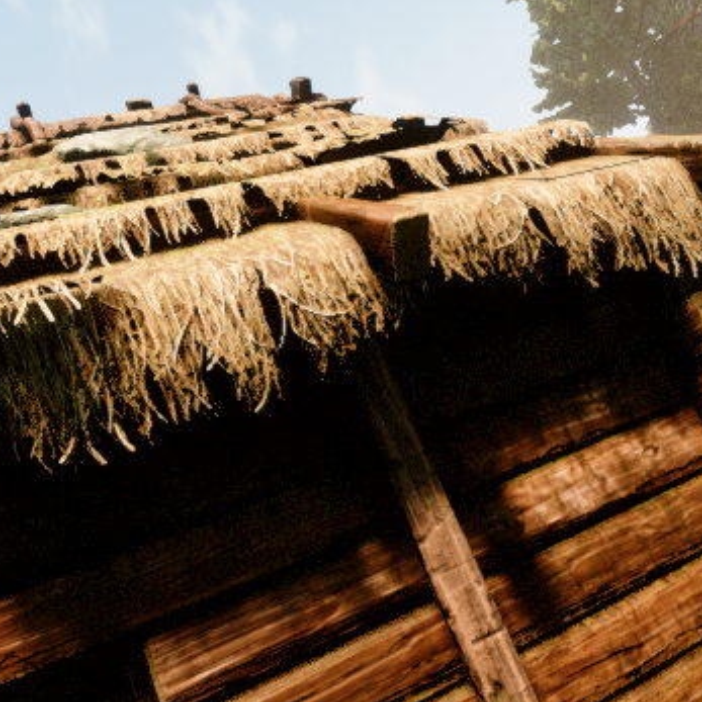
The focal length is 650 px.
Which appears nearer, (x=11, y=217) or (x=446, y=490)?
(x=446, y=490)

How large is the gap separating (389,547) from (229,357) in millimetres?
1132

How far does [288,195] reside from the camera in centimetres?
355

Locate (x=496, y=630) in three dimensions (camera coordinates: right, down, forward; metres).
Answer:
(0.65, 1.24, 2.77)

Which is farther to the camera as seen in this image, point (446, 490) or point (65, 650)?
point (446, 490)

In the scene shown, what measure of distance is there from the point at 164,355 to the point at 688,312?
2.74 metres

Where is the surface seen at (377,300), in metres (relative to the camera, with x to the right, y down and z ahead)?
(0.12, -0.21, 2.86)

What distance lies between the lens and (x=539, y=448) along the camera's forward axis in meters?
3.28

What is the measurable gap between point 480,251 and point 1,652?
2.65 m

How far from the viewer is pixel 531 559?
306 centimetres

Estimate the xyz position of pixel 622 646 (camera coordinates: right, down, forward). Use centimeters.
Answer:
(130, 142, 298)

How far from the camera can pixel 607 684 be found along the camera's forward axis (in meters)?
2.89

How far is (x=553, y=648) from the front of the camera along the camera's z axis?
2896 mm

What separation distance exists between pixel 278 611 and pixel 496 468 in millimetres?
1267

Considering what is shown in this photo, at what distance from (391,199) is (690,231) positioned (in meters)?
1.65

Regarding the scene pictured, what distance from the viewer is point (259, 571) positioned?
2.71 m

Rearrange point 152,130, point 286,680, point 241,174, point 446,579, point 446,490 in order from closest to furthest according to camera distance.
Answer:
point 286,680
point 446,579
point 446,490
point 241,174
point 152,130

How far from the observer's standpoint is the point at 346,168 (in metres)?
3.73

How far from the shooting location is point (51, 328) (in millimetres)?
2514

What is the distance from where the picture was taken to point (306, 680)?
2.59m

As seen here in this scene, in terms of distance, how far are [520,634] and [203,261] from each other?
87.7 inches

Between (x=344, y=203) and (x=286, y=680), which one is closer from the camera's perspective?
(x=286, y=680)

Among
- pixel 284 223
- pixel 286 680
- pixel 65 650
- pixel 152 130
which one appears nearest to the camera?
pixel 65 650
